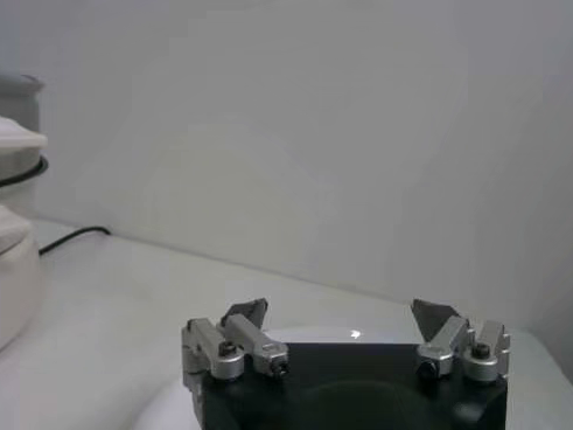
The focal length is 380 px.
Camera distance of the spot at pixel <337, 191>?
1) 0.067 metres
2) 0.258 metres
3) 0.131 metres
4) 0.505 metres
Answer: 4
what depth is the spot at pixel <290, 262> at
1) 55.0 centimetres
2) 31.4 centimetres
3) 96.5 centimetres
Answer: 1
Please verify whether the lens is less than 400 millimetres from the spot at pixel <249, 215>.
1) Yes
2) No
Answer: 2
